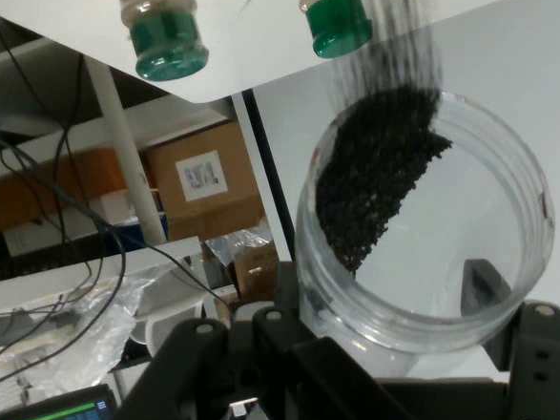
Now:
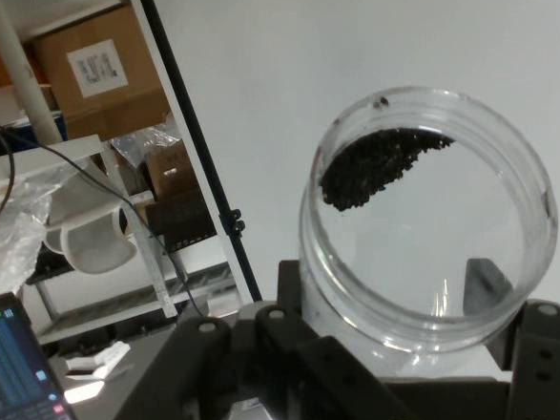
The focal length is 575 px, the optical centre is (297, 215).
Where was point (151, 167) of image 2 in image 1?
[237, 265]
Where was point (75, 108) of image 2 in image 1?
[178, 210]
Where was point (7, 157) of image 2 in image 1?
[120, 255]
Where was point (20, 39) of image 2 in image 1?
[137, 149]
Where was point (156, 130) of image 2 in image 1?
[249, 232]
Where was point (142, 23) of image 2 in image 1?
[249, 140]
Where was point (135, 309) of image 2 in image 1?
hidden
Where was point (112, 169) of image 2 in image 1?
[196, 263]
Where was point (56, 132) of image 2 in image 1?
[162, 233]
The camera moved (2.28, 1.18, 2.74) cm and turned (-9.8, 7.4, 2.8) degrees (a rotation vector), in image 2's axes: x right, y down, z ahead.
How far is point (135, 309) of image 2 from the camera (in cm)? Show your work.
Match in image 1: hidden, so can't triangulate
Estimated depth ≈ 400.4 cm
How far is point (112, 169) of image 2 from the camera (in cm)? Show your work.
Match in image 1: (196, 263)
Lens distortion: small
Corrected for the turn = (196, 263) rotated by (9.8, -7.4, -2.8) degrees = (117, 171)
Parallax in x = 117 - 112 = 5 px, too small to triangulate
Estimated depth ≈ 346.1 cm
